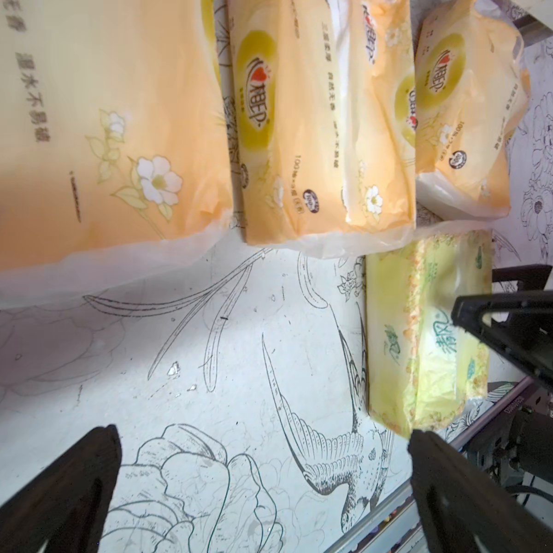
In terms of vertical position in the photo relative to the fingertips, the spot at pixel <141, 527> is further down.
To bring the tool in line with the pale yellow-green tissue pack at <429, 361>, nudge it right.
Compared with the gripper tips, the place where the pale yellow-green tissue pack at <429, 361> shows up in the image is higher.
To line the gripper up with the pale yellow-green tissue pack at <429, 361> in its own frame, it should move 10.5 cm right and 5.2 cm down.
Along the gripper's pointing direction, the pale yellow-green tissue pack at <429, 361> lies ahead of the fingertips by 9.2 cm.
